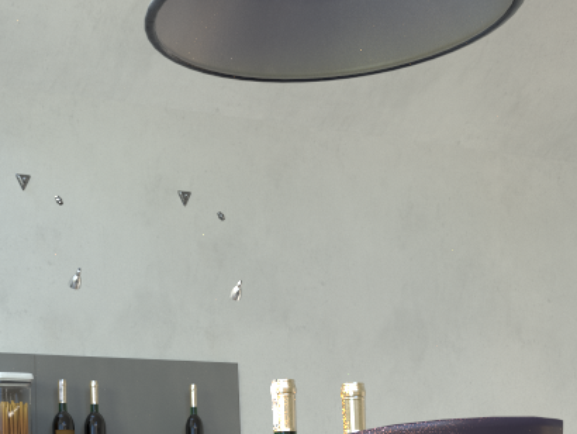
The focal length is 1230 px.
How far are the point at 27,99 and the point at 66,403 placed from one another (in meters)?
1.01

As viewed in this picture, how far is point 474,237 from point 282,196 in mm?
887

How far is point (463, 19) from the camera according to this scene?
64.6 inches

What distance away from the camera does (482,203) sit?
16.8 ft

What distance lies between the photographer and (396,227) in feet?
15.9

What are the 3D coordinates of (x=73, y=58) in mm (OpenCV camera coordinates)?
(-694, -522, 4116)

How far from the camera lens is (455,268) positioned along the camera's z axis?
4.97 metres

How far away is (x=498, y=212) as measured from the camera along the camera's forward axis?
516cm

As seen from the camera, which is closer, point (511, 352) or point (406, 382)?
point (406, 382)

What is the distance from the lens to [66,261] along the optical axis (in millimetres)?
4036

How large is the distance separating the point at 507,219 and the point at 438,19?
3587 millimetres

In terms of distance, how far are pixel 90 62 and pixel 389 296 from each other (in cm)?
143

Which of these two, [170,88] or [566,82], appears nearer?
[170,88]

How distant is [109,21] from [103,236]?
2.26ft

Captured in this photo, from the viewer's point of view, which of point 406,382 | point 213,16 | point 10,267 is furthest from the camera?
point 406,382

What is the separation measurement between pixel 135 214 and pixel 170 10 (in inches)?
106

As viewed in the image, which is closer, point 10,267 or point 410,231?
point 10,267

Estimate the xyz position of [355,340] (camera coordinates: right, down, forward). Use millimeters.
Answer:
(240, 451, 4632)

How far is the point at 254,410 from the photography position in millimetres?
4318

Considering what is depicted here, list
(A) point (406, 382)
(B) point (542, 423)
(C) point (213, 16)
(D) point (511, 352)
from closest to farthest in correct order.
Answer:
(B) point (542, 423)
(C) point (213, 16)
(A) point (406, 382)
(D) point (511, 352)

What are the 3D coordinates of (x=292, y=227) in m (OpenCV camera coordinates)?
(0.01, 0.04, 4.58)

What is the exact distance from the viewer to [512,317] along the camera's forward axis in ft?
16.7

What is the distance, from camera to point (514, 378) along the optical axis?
5025 mm
